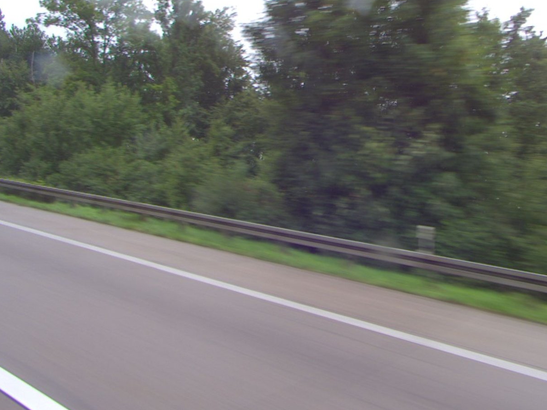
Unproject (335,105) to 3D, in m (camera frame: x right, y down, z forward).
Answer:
(2.10, -3.24, 14.97)

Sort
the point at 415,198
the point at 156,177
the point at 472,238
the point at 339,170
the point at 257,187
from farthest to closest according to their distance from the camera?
1. the point at 156,177
2. the point at 257,187
3. the point at 339,170
4. the point at 415,198
5. the point at 472,238

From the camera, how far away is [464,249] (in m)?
11.9

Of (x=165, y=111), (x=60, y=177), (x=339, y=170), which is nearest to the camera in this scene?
(x=339, y=170)

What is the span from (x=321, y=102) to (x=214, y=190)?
5.20 m

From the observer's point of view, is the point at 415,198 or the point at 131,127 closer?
the point at 415,198

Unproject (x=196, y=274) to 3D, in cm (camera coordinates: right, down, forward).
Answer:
(-134, 118, 817)

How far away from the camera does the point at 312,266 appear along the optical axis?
1040cm

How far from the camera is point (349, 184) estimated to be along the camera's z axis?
43.3 ft

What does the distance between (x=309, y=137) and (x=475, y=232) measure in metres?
5.75

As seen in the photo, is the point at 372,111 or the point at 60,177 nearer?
the point at 372,111

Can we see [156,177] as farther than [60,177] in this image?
No

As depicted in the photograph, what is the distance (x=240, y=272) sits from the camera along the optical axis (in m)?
8.88

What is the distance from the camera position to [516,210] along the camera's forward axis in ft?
44.0

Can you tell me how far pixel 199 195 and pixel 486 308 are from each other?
15461 mm

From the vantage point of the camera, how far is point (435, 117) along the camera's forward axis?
14081mm

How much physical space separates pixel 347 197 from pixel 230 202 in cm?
523

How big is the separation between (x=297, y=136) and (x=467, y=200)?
5.97 metres

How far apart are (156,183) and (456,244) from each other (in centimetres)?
1390

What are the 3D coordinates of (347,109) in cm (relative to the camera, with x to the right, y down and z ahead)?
(278, -344, 1647)

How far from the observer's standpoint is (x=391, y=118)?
506 inches

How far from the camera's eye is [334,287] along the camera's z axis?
8283 mm

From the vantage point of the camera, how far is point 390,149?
12373mm
